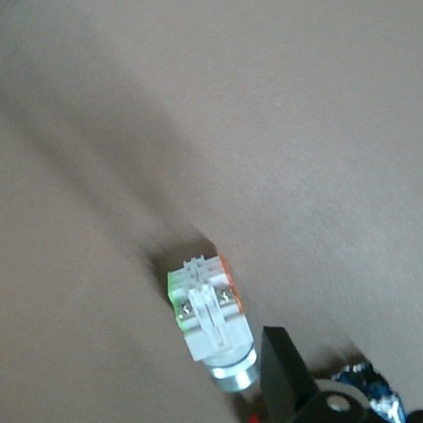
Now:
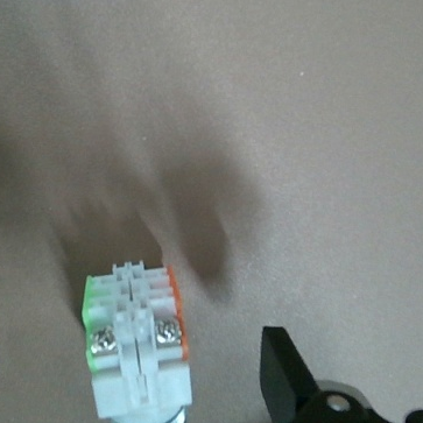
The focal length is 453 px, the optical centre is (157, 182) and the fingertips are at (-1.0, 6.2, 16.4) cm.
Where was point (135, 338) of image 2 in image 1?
[205, 303]
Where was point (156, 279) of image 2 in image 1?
[213, 264]
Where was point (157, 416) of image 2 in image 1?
[235, 355]
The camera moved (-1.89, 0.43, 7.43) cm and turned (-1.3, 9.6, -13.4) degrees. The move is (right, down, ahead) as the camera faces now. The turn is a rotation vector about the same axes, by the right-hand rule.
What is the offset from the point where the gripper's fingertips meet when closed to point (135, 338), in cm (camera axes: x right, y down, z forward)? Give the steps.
In image 1: (205, 303)
Lens distortion: small
Without the rotation = (205, 303) rotated by (1.3, -9.6, 13.4) degrees = (101, 291)
Shift in y = 291 - 338 = -47 px
Pixels from centre = 291 - 182 = 109 px
Depth = (focal length × move down - pixels from centre × move ahead) / shift = (453 × 0.43 - 109 × 7.43) / (-47) = (194.79 - 809.87) / (-47) = -615.08 / (-47) = 13.1 cm
Right of the camera = (x - centre x) × depth / focal length = (135 - 157) × 13.1 / 453 = -0.6 cm
Down from the camera = (y - centre y) × depth / focal length = (338 - 182) × 13.1 / 453 = 4.5 cm
Offset = (right, down, depth) - fingertips = (-0.6, 4.5, 13.1) - (-1.0, 6.2, 16.4) = (0.4, -1.7, -3.3) cm
Is that point where the fingertips would close? no
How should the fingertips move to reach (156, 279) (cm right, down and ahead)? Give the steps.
In image 1: (213, 264)
Lens distortion: small
Without the rotation = (213, 264) rotated by (1.3, -9.6, 13.4) degrees = (118, 255)
Shift in x = 118 - 156 = -38 px
Pixels from centre = 118 - 157 = -39 px
Depth = (focal length × move right - pixels from centre × move ahead) / shift = (453 × (-1.89) - (-39) × 7.43) / (-38) = (-856.17 - (-289.77)) / (-38) = -566.4 / (-38) = 14.9 cm
Right of the camera = (x - centre x) × depth / focal length = (156 - 157) × 14.9 / 453 = 0.0 cm
Down from the camera = (y - centre y) × depth / focal length = (279 - 182) × 14.9 / 453 = 3.2 cm
Offset = (right, down, depth) - fingertips = (0.0, 3.2, 14.9) - (-1.0, 6.2, 16.4) = (1.0, -3.0, -1.5) cm
Is that point where the fingertips would close? no
